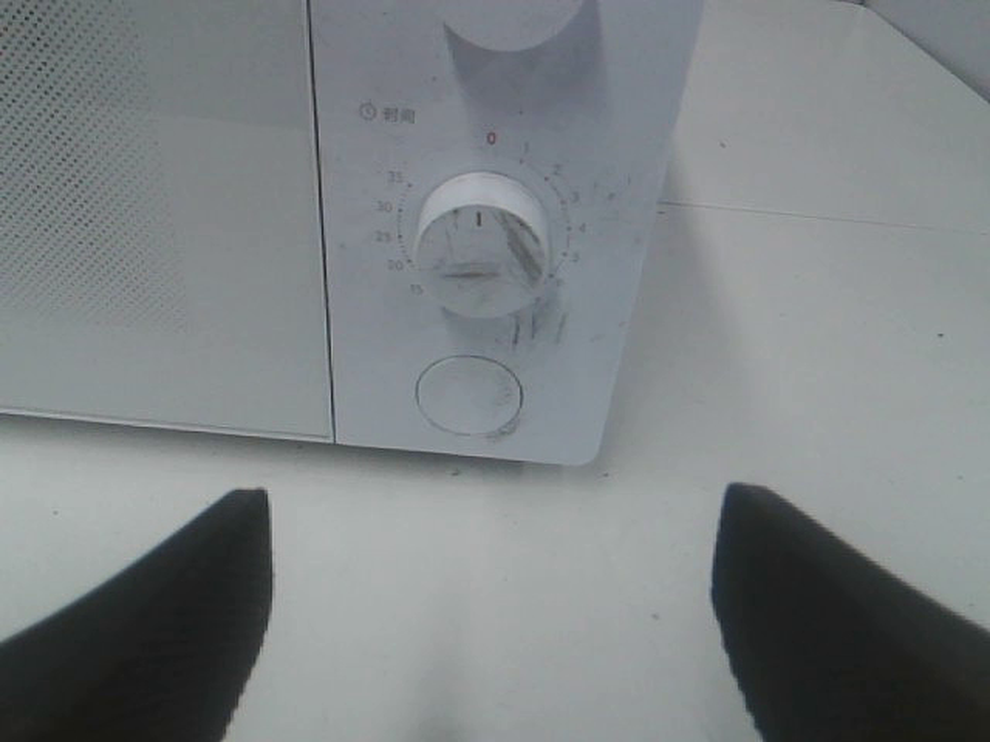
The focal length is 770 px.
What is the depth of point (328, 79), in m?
0.197
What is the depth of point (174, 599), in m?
0.085
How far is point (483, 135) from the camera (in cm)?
20.3
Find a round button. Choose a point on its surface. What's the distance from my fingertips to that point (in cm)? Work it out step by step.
Where the fingertips would meet: at (495, 541), depth ≈ 12.0 cm
Round button: at (469, 394), depth ≈ 25.8 cm
Ahead = object depth − fingertip depth = 25.8 − 12.0 = 13.8 cm
Right of the fingertips ≈ -0.9 cm
Down from the fingertips ≈ -1.3 cm
Distance = √(ahead² + right² + down²) = √(13.8² + (-0.9)² + (-1.3)²) = 13.9 cm
